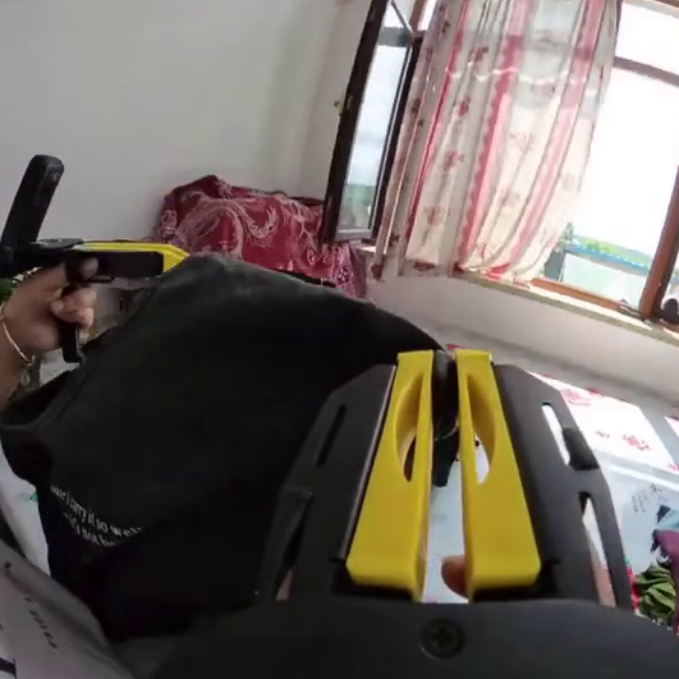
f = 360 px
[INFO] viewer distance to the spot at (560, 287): 2.06 m
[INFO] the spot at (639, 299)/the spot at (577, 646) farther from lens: the spot at (639, 299)
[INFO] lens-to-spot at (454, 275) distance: 2.24 m
